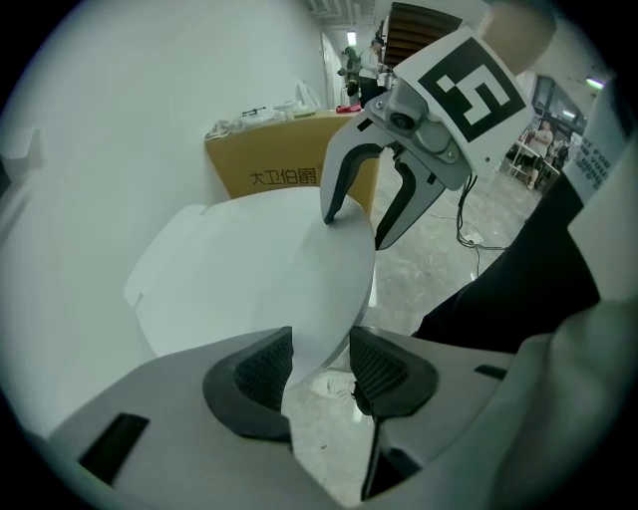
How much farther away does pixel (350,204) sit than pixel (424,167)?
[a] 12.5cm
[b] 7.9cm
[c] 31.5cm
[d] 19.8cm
[b] 7.9cm

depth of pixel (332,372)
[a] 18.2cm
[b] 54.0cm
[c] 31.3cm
[b] 54.0cm

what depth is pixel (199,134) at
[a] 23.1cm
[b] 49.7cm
[b] 49.7cm

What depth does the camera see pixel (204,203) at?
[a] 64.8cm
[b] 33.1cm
[a] 64.8cm

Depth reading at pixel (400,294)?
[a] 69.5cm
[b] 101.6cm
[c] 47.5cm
[a] 69.5cm

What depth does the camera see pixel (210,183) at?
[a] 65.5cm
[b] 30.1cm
[a] 65.5cm

